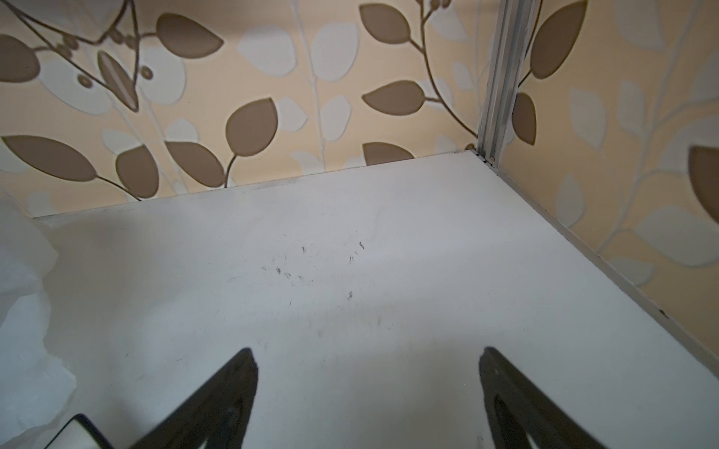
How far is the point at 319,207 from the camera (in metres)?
0.375

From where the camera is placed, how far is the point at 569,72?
13.04 inches

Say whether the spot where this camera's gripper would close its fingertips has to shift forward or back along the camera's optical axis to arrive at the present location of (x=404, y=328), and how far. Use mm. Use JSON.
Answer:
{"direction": "forward", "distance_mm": 125}

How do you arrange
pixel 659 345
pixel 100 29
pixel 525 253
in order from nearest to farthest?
1. pixel 659 345
2. pixel 525 253
3. pixel 100 29

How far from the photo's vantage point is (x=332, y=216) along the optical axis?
1.164 ft

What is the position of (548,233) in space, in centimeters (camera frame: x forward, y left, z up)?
(29.0, -20.7, -1.6)

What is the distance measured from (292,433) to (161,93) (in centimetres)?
47.4

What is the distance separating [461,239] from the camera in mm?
296

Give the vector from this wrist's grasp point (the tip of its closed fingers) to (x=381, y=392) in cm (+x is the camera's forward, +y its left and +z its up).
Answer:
(8.9, -1.1, -6.8)

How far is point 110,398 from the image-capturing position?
0.199 metres

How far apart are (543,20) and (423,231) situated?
33.7 centimetres

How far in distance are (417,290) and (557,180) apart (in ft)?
0.948

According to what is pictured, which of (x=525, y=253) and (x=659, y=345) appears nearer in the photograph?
(x=659, y=345)

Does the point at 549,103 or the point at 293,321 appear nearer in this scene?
the point at 293,321

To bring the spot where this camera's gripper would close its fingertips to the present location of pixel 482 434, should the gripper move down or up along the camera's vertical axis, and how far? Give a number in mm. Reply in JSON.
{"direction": "down", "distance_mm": 78}

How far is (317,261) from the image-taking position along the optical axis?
29.1 centimetres

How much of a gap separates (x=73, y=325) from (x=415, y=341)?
0.342 meters

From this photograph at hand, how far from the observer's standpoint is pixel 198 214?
395mm

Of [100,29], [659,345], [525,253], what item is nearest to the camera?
[659,345]

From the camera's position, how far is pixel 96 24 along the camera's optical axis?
1.120 ft

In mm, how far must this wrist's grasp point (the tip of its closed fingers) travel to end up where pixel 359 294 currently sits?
157

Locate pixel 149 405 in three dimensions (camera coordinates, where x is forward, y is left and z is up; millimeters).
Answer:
(192, 166, -133)

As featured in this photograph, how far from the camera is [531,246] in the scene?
0.278 m

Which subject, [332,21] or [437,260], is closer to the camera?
[437,260]

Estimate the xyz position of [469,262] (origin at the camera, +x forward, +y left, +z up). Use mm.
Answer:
(269, -108, -43)

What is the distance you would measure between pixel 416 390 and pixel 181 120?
49.5 centimetres

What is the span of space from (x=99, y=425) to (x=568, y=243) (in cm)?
44.1
